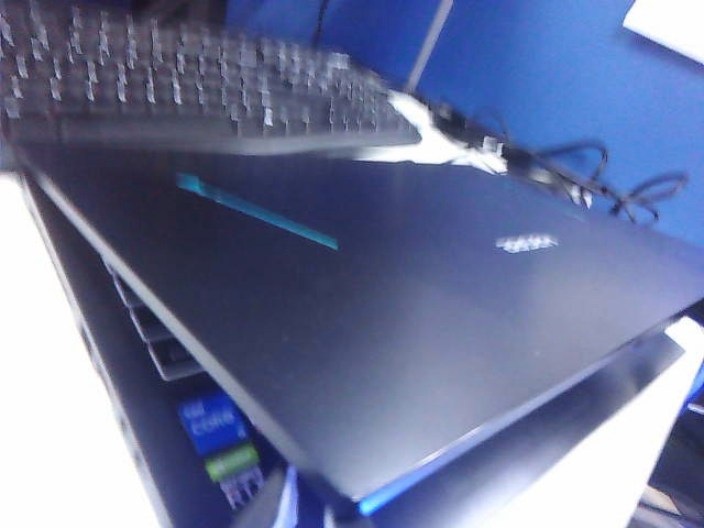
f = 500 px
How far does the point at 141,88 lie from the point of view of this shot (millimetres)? Estimated at 326 millimetres.
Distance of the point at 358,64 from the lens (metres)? Depth: 0.759 metres.
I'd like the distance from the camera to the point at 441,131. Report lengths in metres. Maybe 0.603 metres.
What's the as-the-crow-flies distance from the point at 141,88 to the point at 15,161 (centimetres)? Around 10.8 centimetres.
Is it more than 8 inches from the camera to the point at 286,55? yep
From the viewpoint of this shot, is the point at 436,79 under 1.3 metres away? yep
